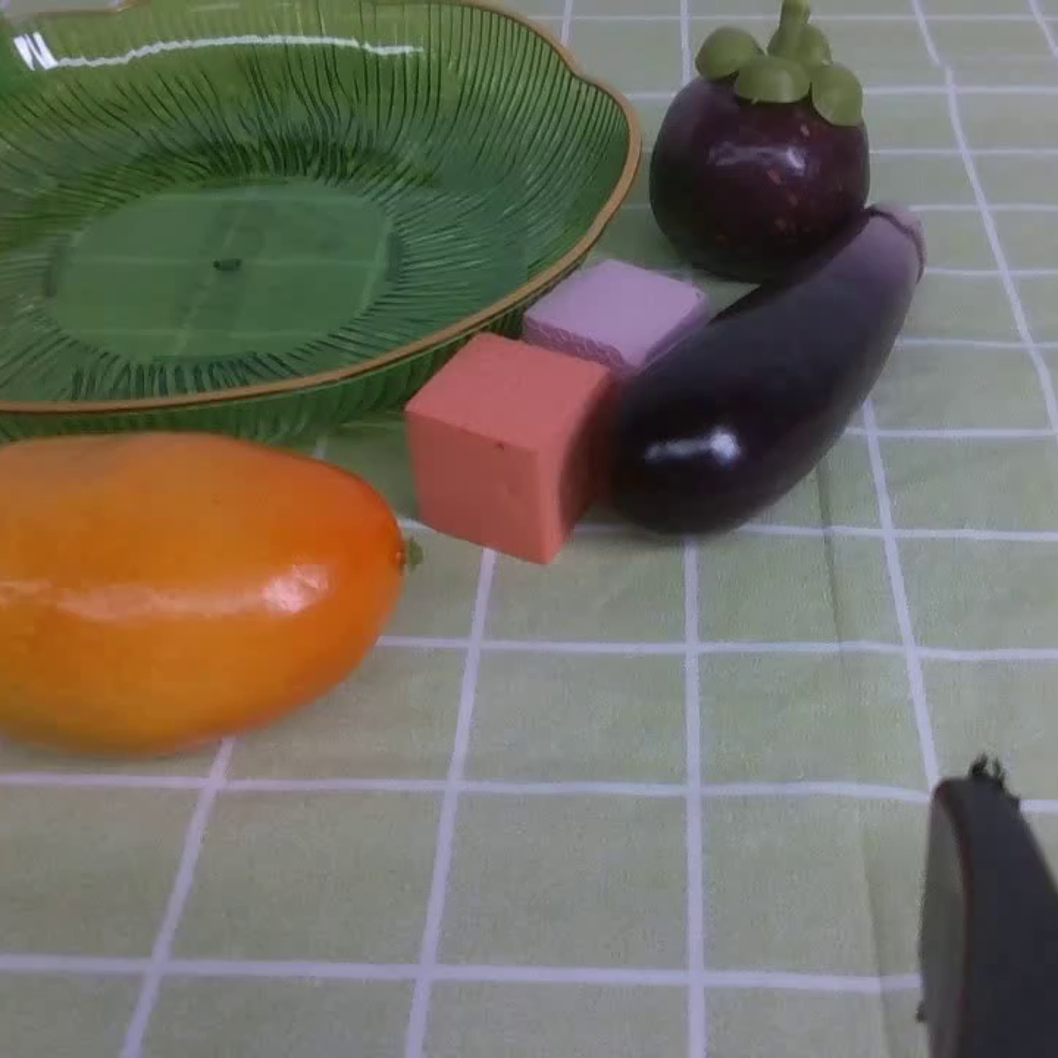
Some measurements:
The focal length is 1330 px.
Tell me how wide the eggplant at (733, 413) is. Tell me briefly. In reality, the eggplant at (733, 413) is 4.1cm wide.
